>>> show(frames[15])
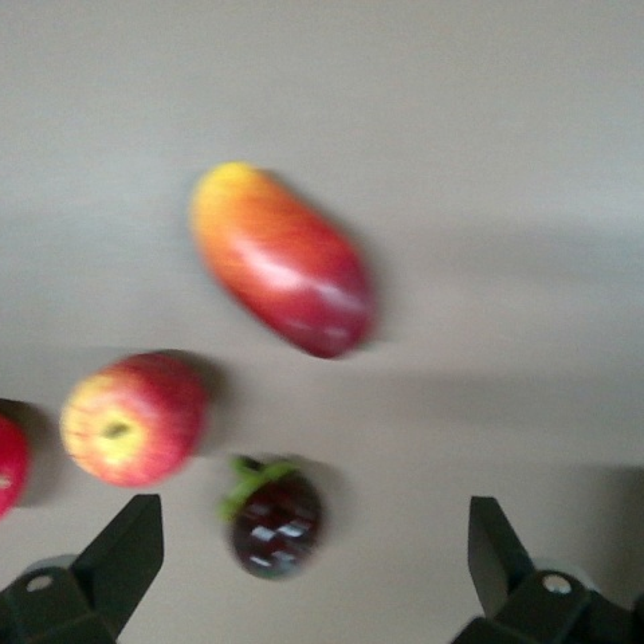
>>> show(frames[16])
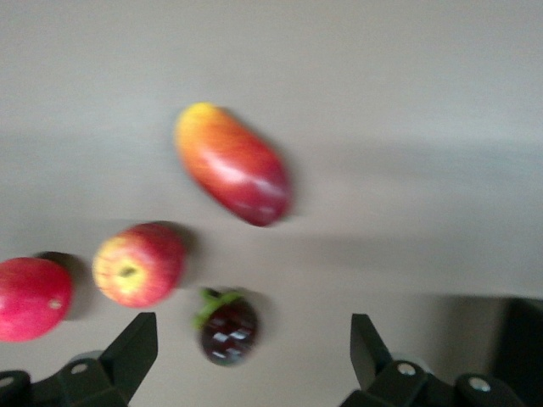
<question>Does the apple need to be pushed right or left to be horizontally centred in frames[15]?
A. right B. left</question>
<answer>A</answer>
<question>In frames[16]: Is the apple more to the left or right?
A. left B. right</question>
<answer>A</answer>
